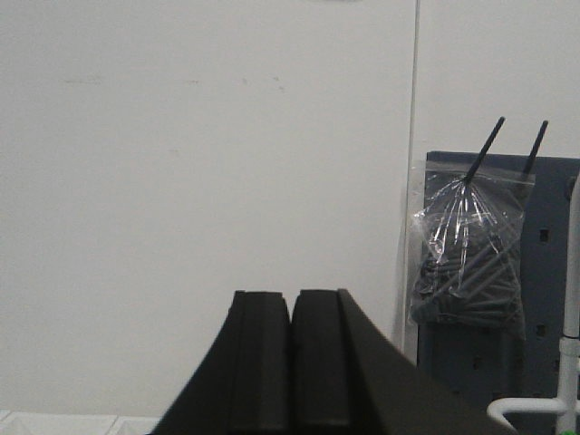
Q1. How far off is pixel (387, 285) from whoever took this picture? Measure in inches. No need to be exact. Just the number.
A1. 31

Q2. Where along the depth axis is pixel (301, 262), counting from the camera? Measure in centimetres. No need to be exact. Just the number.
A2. 77

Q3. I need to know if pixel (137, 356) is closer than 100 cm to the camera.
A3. Yes

